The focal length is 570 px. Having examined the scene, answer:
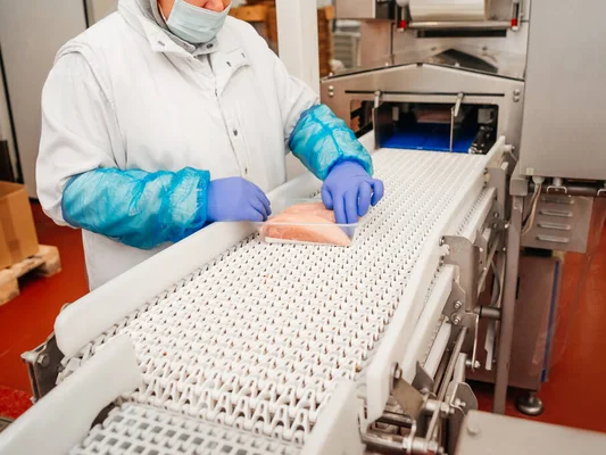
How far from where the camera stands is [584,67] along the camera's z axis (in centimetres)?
147

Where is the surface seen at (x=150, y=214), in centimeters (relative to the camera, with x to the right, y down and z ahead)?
(-31, -3, 117)

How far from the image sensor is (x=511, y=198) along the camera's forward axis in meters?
1.91

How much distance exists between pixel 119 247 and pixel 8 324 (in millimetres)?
1916

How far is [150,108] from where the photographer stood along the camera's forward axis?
1331mm

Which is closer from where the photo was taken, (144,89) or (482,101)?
(144,89)

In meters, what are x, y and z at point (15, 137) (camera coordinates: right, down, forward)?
(-2.24, -0.71, 4.49)

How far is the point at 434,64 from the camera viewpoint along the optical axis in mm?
2071

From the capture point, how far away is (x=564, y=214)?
1.91m

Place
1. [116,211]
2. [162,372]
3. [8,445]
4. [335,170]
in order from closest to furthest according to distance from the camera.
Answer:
[8,445] < [162,372] < [116,211] < [335,170]

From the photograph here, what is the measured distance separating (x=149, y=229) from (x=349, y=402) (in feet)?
2.31

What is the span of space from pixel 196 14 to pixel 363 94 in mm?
1015

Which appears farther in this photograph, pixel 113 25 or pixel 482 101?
pixel 482 101

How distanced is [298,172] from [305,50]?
47 cm

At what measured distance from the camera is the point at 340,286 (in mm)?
953

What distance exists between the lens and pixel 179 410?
713 millimetres

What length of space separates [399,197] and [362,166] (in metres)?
0.13

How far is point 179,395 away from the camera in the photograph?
0.73m

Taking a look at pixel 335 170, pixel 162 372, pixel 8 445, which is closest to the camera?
pixel 8 445

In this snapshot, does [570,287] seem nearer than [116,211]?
No

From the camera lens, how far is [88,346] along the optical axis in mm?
822

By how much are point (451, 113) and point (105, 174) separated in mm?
1259

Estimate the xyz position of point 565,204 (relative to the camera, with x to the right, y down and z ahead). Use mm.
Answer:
(876, -78, 1913)
